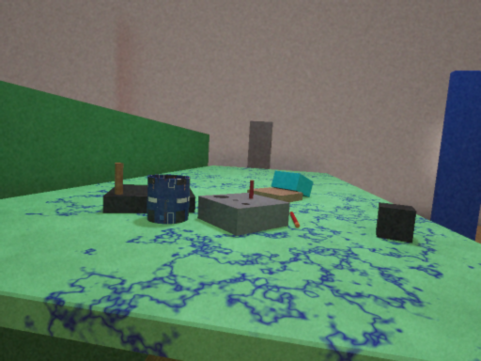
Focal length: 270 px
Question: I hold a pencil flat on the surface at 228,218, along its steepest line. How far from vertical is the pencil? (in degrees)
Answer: 0

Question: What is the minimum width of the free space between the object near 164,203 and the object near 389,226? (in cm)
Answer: 29.6

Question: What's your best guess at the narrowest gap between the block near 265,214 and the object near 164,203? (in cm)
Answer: 1.5

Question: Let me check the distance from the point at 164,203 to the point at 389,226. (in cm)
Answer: 33.9

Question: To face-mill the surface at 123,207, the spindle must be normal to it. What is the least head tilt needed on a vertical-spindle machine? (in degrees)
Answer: 90

